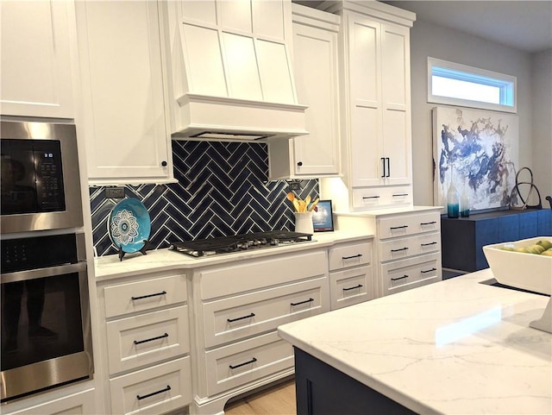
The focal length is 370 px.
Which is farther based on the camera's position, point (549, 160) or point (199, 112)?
point (549, 160)

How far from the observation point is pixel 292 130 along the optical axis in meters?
2.55

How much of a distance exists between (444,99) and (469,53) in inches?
32.5

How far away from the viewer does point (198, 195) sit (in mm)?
2695

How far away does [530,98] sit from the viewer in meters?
5.16

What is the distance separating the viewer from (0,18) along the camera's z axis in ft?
5.02

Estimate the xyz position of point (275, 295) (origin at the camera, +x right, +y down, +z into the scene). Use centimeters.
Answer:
(0, 56, 236)

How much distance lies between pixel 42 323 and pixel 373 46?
3.03m

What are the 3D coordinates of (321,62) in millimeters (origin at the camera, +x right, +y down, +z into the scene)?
(358, -1145, 2947)

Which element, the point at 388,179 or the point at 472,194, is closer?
the point at 388,179

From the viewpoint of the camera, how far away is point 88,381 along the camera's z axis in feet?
5.78

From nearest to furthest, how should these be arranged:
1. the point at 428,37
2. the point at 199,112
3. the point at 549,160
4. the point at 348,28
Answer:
the point at 199,112
the point at 348,28
the point at 428,37
the point at 549,160

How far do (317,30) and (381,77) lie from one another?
0.70 meters

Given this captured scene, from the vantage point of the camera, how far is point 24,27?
5.18ft

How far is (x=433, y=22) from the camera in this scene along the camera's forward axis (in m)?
3.98

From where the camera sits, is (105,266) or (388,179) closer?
(105,266)

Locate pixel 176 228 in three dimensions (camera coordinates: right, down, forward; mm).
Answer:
(-698, 145, 2613)

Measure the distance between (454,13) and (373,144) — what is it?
181 cm

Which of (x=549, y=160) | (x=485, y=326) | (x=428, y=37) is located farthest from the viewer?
(x=549, y=160)

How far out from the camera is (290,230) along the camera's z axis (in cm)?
317

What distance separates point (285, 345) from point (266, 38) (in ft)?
6.74

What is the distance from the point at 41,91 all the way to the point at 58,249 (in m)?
0.70

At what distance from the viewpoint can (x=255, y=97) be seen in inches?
96.3
